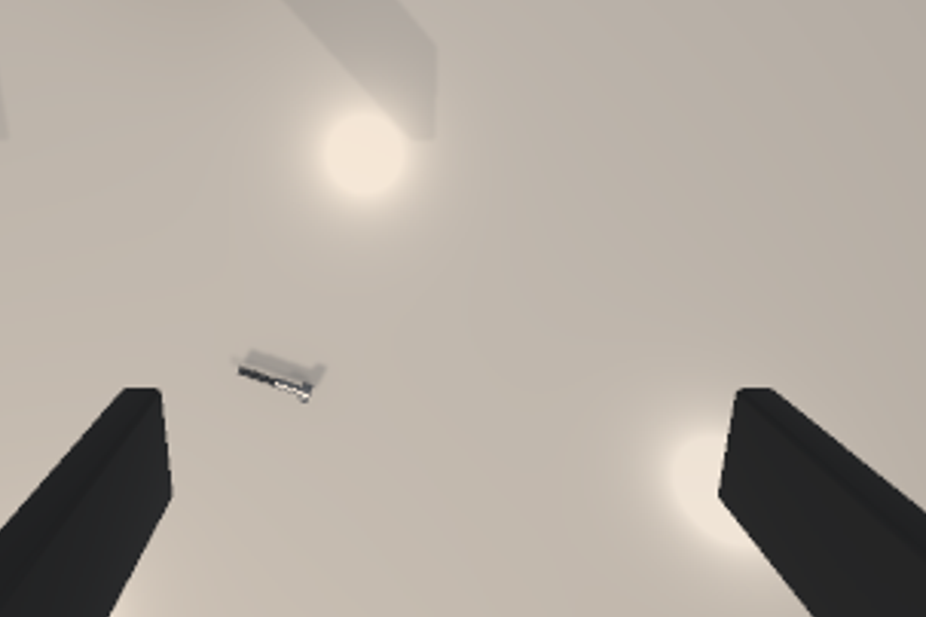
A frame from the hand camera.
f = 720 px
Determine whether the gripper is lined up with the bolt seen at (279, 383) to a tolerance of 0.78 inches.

No.

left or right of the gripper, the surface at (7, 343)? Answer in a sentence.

Relative to the end effector, the surface at (7, 343) falls on the left.

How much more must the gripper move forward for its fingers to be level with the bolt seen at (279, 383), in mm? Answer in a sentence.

To be level with the bolt seen at (279, 383), the gripper must still advance 79 millimetres.

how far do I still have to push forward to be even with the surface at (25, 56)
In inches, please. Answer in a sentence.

The axial distance from the jaws to the surface at (25, 56) is 3 inches.

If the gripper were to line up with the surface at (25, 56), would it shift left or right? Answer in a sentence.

In the photo, the surface at (25, 56) is found to the left of the gripper.

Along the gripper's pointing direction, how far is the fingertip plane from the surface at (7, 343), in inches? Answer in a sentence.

Measured along the approach axis, the fingertips are short of the surface at (7, 343) by 3 inches.

